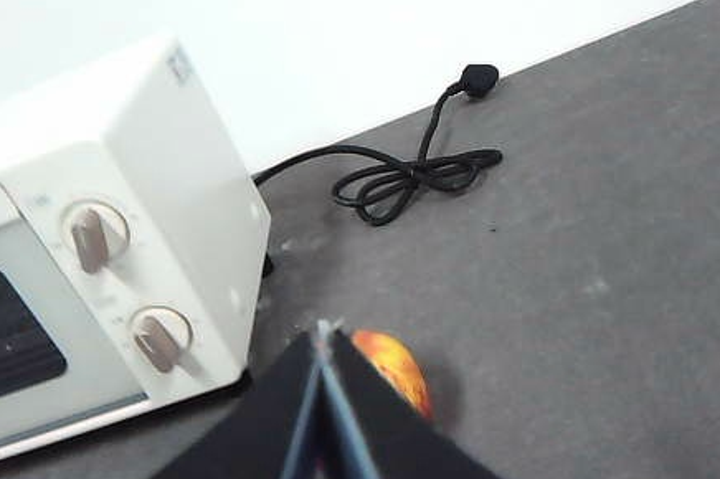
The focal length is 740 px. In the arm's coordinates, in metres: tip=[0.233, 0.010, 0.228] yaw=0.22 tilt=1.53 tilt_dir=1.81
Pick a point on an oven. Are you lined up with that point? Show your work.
Oven: pixel (15, 275)
Where the gripper would land, going straight down: below the image
Error right in the image ≈ -0.211 m
Error up in the image ≈ 0.261 m
Image right, in the arm's axes = (cos(yaw), sin(yaw)) = (cos(0.22), sin(0.22)) = (0.976, 0.218)
Image up, in the arm's axes = (-sin(yaw), cos(yaw)) = (-0.218, 0.976)
Move = error right × image right + error up × image up = -0.211 × (0.976, 0.218) + 0.261 × (-0.218, 0.976) = (-0.263, 0.209) m
Target = tip + move = (0.233, 0.010) + (-0.263, 0.209) = (-0.030, 0.219) m
Length of the move = √((-0.263)² + 0.209²) = 0.336 m
Lined up (within 0.02 m)? 0.336 ≥ 0.02, so no
